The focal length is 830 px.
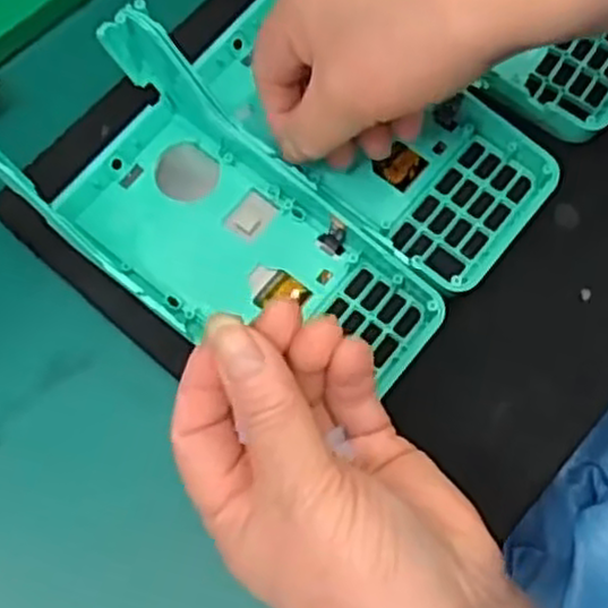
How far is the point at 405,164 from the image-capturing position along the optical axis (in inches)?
13.68

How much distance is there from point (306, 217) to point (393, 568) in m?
0.159

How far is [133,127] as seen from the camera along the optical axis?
0.353m

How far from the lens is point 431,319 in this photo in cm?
31.9

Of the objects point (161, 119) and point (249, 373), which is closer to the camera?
point (249, 373)

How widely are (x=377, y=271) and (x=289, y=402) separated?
11.1cm

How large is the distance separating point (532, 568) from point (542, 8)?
0.251 m

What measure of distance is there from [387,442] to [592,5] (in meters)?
0.153

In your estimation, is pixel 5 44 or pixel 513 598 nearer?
pixel 513 598

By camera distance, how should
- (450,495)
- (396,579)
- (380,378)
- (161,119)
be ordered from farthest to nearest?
(161,119)
(380,378)
(450,495)
(396,579)

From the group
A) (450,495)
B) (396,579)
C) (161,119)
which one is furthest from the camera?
(161,119)

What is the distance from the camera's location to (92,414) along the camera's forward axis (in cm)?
34.0

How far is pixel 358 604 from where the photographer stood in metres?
0.223

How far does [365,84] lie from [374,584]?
6.36 inches

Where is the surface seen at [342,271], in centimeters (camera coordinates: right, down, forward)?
(1.6, -1.3, 33.4)

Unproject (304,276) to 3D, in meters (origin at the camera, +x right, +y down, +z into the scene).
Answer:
(0.000, -0.011, 0.335)

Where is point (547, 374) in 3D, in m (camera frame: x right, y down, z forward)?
(0.098, 0.028, 0.328)

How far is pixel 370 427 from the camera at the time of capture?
26.8 centimetres

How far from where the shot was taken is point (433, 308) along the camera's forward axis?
31.8cm

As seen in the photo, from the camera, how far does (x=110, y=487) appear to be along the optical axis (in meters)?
0.338

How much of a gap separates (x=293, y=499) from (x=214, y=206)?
0.497 ft

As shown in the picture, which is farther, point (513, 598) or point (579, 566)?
point (579, 566)

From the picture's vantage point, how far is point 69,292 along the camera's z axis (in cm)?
34.6
